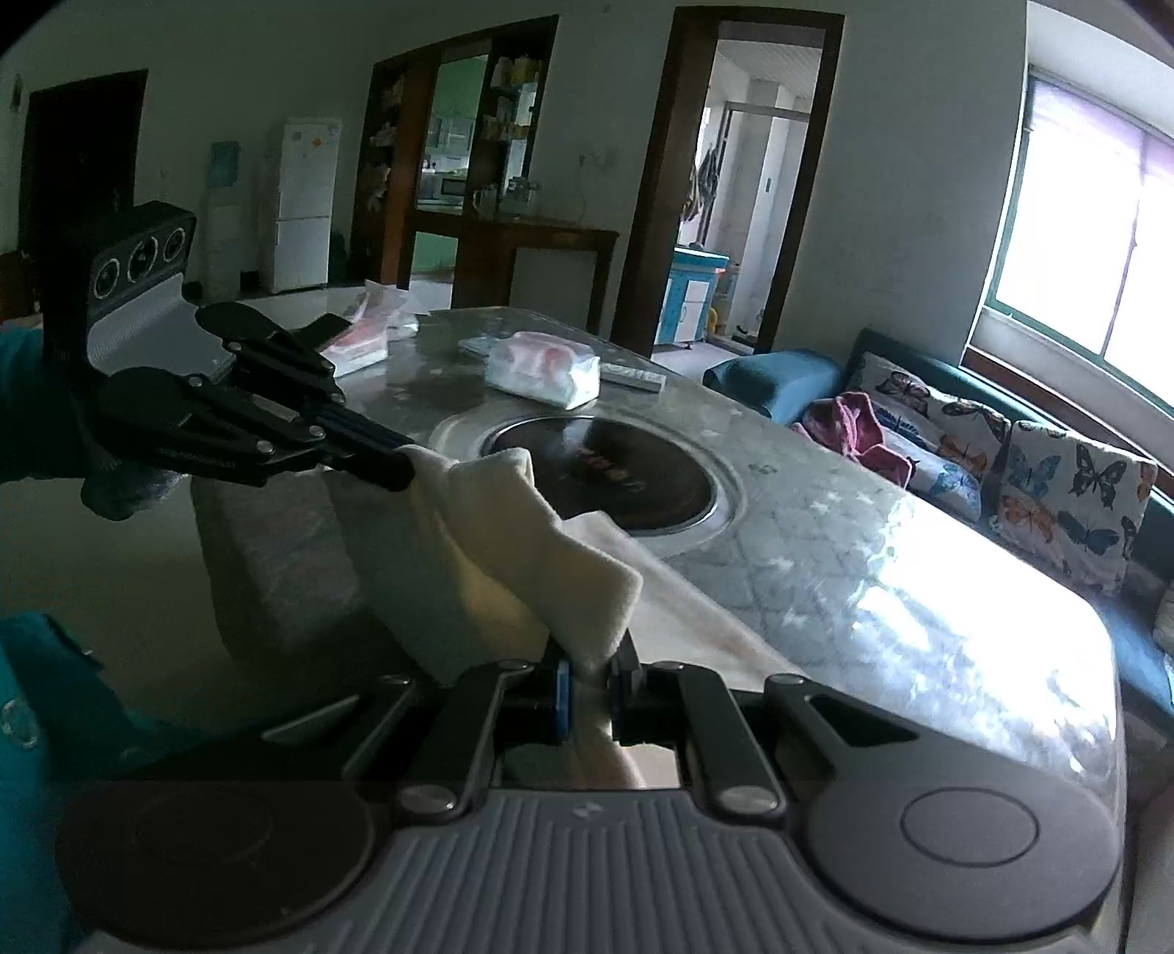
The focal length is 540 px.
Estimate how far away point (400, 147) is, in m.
3.559
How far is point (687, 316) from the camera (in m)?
3.472
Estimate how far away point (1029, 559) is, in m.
1.325
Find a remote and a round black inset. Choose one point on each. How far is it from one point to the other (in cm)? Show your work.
Remote: pixel (637, 382), depth ~ 76.5 cm
Round black inset: pixel (617, 468), depth ~ 55.7 cm
Difference in the image plane ~ 14.7 cm
Depth difference = 76.5 - 55.7 = 20.8 cm
Distance = sqrt(difference in the image plane**2 + depth difference**2) = sqrt(14.7**2 + 20.8**2) = 25.5 cm
